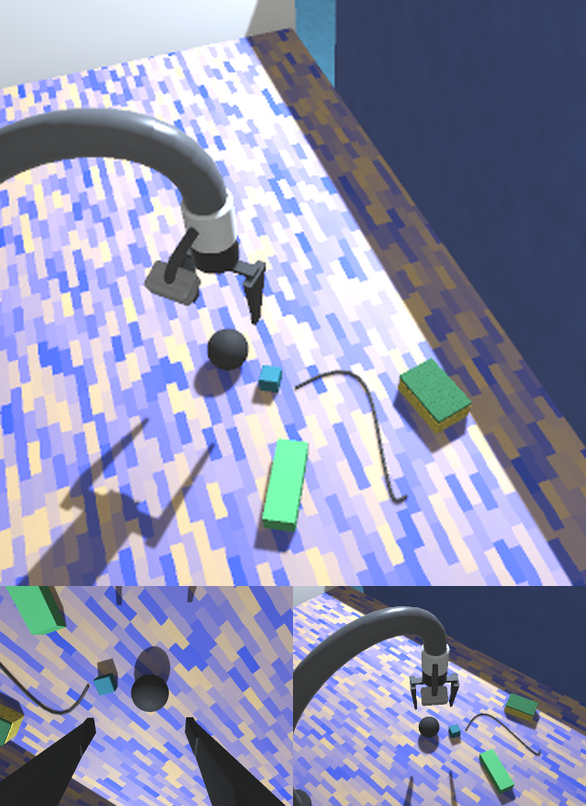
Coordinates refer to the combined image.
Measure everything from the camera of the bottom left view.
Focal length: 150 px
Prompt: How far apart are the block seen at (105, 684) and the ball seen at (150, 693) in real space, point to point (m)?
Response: 0.083

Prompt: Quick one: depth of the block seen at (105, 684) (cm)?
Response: 25.1

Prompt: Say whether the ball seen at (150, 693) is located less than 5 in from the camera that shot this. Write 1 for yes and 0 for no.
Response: 0

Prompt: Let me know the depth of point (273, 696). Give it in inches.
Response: 11.5

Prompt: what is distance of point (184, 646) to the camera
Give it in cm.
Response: 25.7

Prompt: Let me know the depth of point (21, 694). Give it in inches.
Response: 11.4

